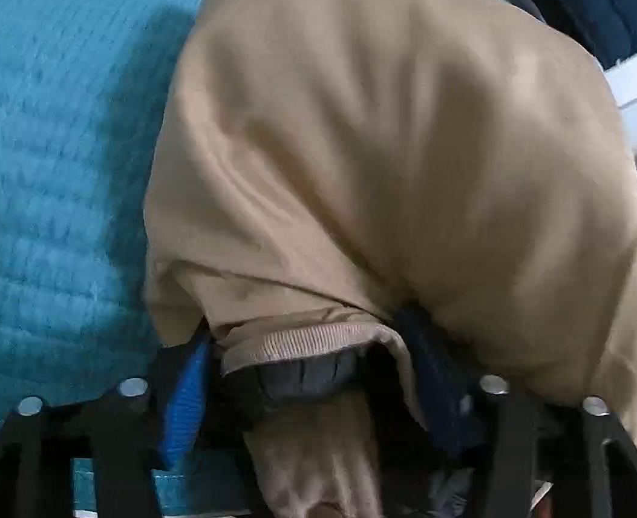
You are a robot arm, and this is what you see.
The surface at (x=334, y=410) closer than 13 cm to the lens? Yes
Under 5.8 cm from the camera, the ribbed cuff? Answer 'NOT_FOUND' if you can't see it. No
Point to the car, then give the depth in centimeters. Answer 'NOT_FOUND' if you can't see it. NOT_FOUND
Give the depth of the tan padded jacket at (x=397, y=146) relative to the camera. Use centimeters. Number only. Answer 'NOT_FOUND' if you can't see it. 8.7
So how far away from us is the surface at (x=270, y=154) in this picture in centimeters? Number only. 9.3
